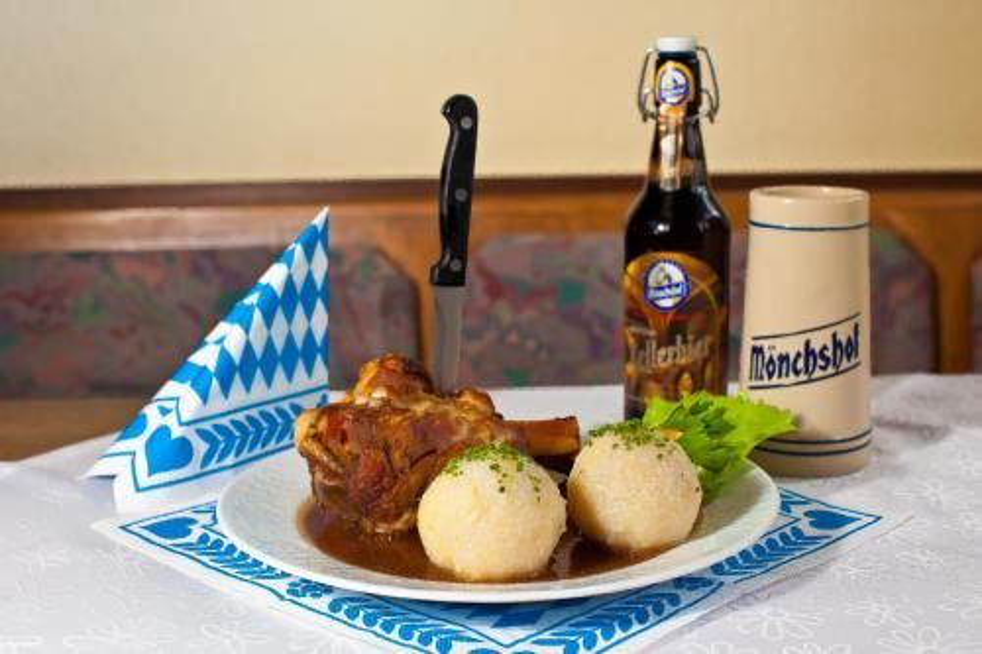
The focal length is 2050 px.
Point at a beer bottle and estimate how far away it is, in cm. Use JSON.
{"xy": [674, 242], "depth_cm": 132.2}
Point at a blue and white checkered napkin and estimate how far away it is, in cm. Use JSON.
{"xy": [501, 625], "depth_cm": 102.5}
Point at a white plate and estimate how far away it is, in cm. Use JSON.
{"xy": [289, 550], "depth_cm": 108.3}
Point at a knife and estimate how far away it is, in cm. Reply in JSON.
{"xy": [454, 240], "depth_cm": 126.9}
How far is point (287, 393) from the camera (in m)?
1.324
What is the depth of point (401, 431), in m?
1.104
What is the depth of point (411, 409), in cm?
112.5
